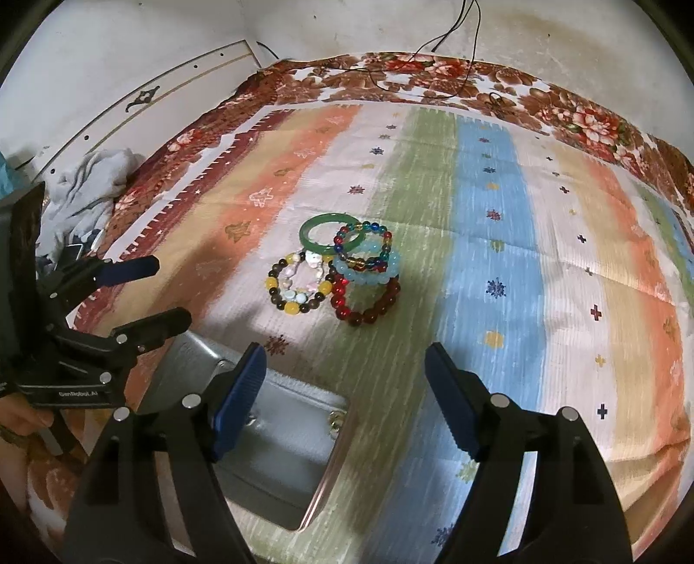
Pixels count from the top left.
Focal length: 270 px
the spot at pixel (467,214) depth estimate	307 mm.
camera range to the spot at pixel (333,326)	243 mm.
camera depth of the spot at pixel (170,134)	645 mm.
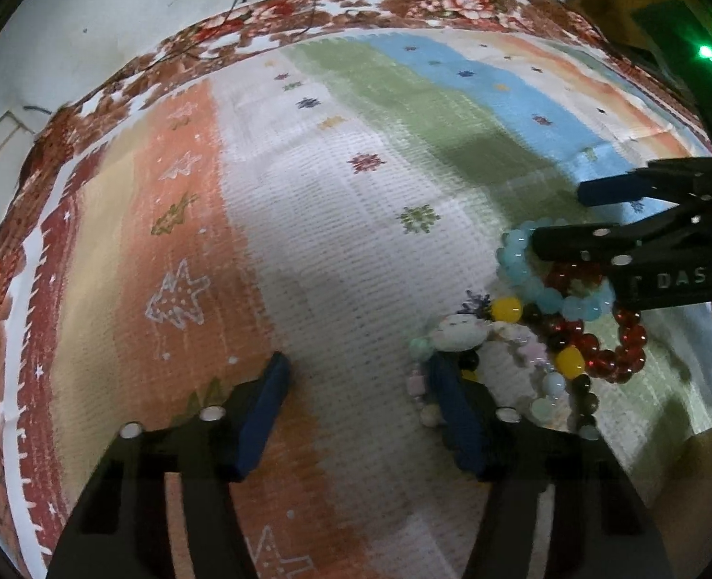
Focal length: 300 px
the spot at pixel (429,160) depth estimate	175 mm.
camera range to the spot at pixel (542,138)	186 mm.
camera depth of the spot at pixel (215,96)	271 mm.
